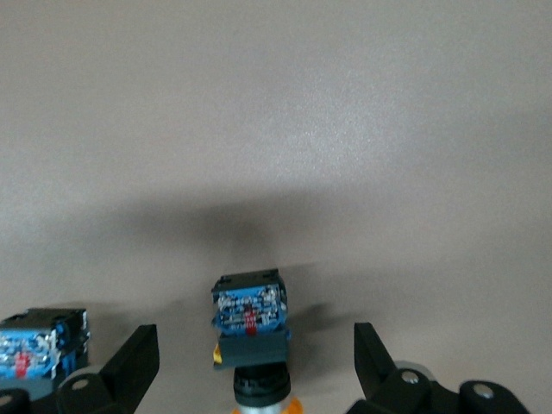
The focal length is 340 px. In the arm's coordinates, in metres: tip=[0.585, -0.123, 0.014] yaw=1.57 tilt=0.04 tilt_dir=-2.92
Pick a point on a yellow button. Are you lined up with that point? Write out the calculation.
Yellow button: pixel (217, 354)
Where the gripper would land: (256, 329)
Offset right in the picture ≈ -0.020 m
Offset up in the picture ≈ -0.014 m
Picture right, in the arm's axes = (cos(yaw), sin(yaw)) = (cos(1.57), sin(1.57)) = (0.001, 1.000)
Picture up, in the arm's axes = (-sin(yaw), cos(yaw)) = (-1.000, 0.001)
Move = offset right × picture right + offset up × picture up = -0.020 × (0.001, 1.000) + (-0.014) × (-1.000, 0.001) = (0.014, -0.020) m
Target = tip + move = (0.585, -0.123) + (0.014, -0.020) = (0.599, -0.143) m
Distance to move = √(0.014² + (-0.020)²) = 0.024 m
Lined up (within 0.02 m)? 0.024 ≥ 0.02, so no
